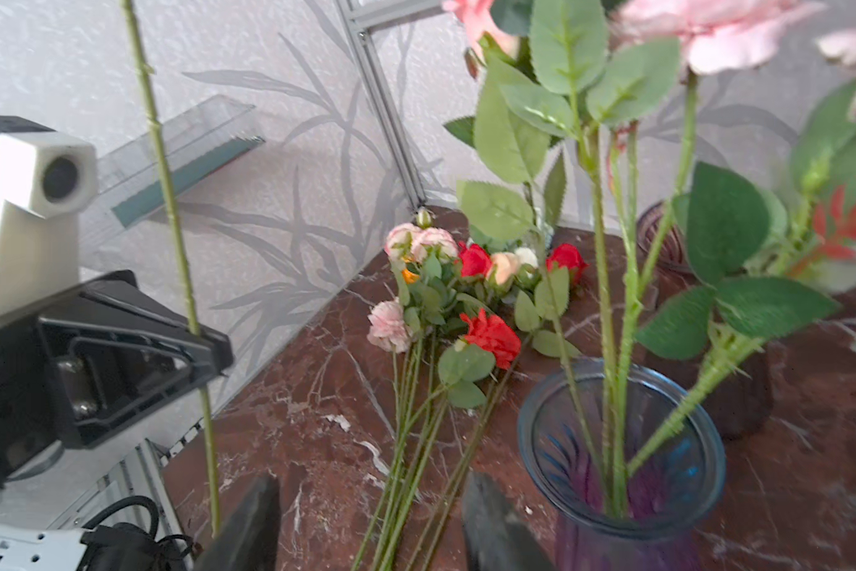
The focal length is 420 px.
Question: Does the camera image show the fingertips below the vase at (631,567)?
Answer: No

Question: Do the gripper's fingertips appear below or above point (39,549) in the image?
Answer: Above

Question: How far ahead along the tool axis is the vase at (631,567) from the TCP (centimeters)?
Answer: About 8.0 cm

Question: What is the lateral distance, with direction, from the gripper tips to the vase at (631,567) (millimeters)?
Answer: Right 161 mm

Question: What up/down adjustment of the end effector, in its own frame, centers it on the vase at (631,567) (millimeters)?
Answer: Down 182 mm

